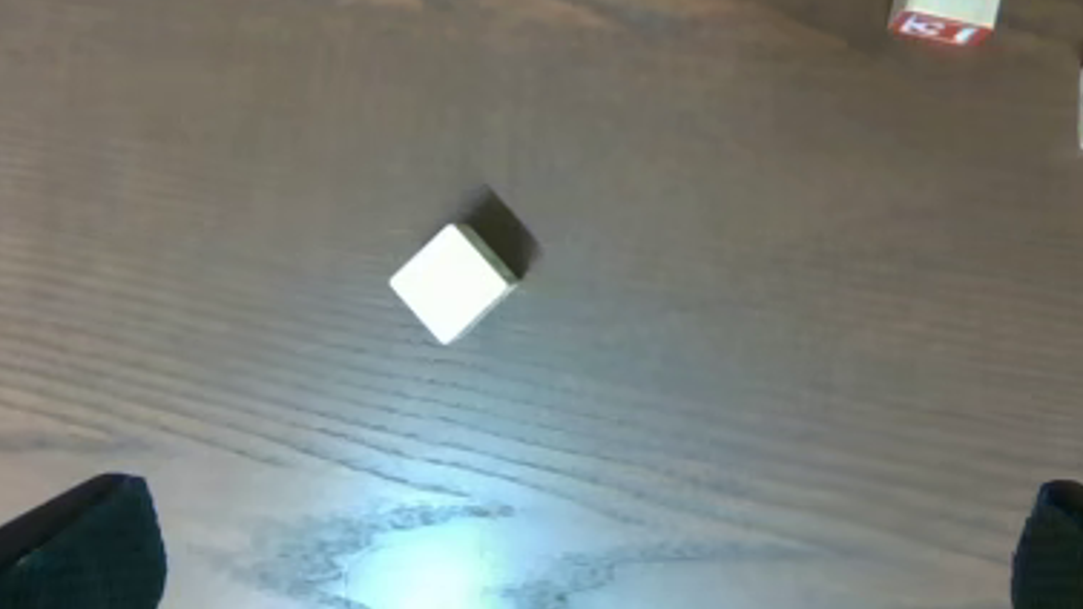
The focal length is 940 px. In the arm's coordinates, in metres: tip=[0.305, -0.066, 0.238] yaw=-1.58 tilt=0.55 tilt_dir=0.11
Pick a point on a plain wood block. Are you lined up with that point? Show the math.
Plain wood block: at (452, 280)
Where the gripper would land: (627, 346)
Offset right in the image: about -0.059 m
Offset up in the image: about 0.024 m
Image right, in the arm's axes = (cos(yaw), sin(yaw)) = (cos(-1.58), sin(-1.58)) = (-0.009, -1.000)
Image up, in the arm's axes = (-sin(yaw), cos(yaw)) = (1.000, -0.009)
Move = offset right * image right + offset up * image up = -0.059 * (-0.009, -1.000) + 0.024 * (1.000, -0.009) = (0.025, 0.059) m
Goal = tip + move = (0.305, -0.066) + (0.025, 0.059) = (0.330, -0.007) m
Length of the move = sqrt(0.025^2 + 0.059^2) = 0.064 m
Lined up (within 0.02 m)? 0.064 >= 0.02, so no
